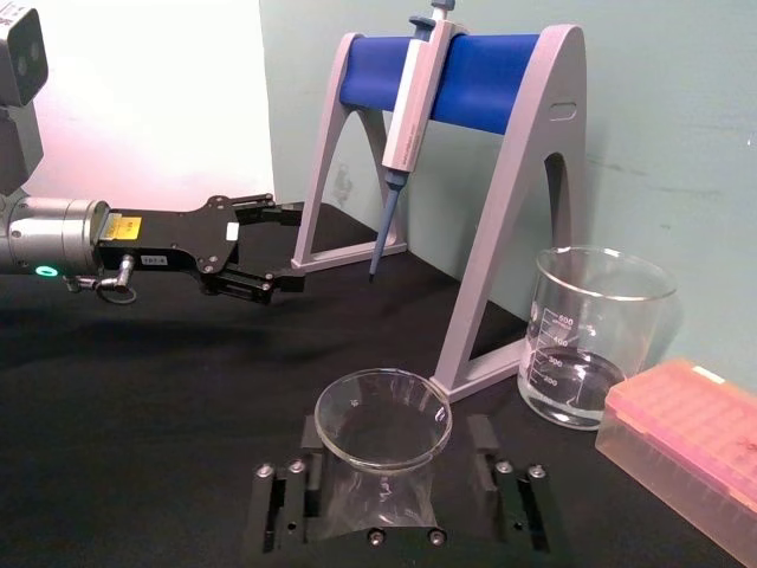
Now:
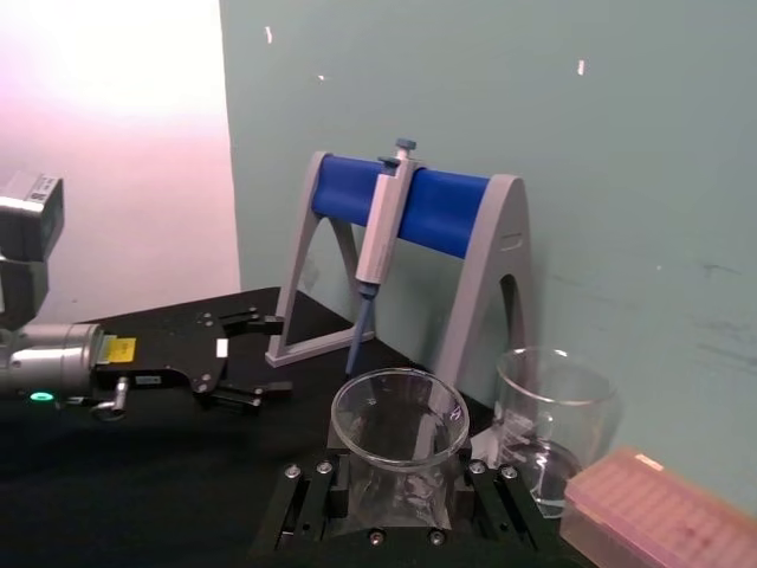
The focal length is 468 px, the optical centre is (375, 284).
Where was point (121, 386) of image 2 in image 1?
[125, 264]
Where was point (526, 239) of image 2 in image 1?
[581, 112]
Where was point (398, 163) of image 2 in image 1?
[432, 25]
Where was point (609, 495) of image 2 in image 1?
[658, 405]
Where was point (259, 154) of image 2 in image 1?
[292, 58]
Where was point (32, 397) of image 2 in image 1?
[37, 271]
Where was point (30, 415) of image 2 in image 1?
[55, 306]
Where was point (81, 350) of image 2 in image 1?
[81, 223]
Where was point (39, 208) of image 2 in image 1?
[5, 35]
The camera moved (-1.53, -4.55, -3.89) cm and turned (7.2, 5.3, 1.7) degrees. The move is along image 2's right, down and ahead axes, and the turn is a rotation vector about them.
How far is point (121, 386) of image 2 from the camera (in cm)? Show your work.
In image 1: (125, 264)
Lens distortion: small
Corrected for the turn = (125, 264) rotated by (-7.2, -5.3, -1.7) degrees = (66, 332)
Parallax in x = 66 - 121 = -55 px
Pixels from centre = 66 - 375 = -309 px
Depth = (focal length × move right - pixels from centre × move ahead) / parallax = (468 × (-1.53) - (-309) × (-3.89)) / (-55) = (-716.04 - 1202.01) / (-55) = -1918.05 / (-55) = 34.9 cm
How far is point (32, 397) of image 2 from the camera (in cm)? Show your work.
In image 1: (37, 271)
Lens distortion: small
Corrected for the turn = (37, 271) rotated by (-7.2, -5.3, -1.7) degrees = (-36, 343)
Parallax in x = -36 - 32 = -68 px
Pixels from centre = -36 - 375 = -411 px
Depth = (focal length × move right - pixels from centre × move ahead) / parallax = (468 × (-1.53) - (-411) × (-3.89)) / (-68) = (-716.04 - 1598.79) / (-68) = -2314.83 / (-68) = 34.0 cm
